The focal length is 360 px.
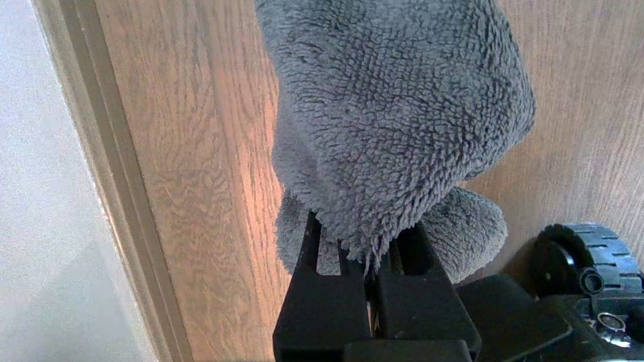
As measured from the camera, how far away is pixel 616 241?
447 mm

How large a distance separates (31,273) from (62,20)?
0.841 ft

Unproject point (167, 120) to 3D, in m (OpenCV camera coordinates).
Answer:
(-0.205, -0.081, 0.483)

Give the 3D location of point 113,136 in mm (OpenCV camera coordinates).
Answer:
(-264, -57, 459)

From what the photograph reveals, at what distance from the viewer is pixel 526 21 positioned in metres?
0.417

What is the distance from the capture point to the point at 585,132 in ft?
1.561

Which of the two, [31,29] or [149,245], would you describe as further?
[149,245]

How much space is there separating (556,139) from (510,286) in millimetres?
207

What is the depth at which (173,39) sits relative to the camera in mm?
437

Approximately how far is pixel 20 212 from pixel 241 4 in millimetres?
311

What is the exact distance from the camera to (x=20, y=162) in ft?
1.096

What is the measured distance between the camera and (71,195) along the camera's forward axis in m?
0.402

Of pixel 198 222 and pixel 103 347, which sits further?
pixel 198 222

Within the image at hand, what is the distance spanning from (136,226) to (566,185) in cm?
61.5

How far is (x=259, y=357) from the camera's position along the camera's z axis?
67.0 cm

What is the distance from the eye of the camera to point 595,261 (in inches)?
16.72

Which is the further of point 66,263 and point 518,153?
point 518,153

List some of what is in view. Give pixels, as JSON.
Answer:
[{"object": "plush grey cloth", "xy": [391, 100]}]
